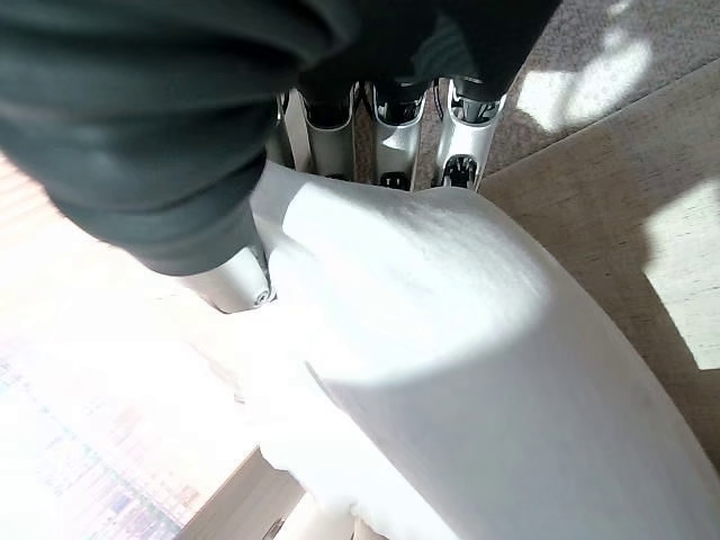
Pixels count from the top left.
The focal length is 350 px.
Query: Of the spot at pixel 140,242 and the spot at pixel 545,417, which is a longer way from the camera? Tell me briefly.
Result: Farther: the spot at pixel 545,417
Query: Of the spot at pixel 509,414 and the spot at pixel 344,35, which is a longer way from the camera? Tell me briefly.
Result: Farther: the spot at pixel 509,414
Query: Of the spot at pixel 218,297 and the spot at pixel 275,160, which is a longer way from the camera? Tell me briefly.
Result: Farther: the spot at pixel 275,160
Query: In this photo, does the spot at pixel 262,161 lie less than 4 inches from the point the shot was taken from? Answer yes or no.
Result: yes
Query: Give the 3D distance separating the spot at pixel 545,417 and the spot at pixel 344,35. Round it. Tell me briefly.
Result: Approximately 4 inches.
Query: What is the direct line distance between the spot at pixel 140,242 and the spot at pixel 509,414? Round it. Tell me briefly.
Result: I'd say 4 inches.
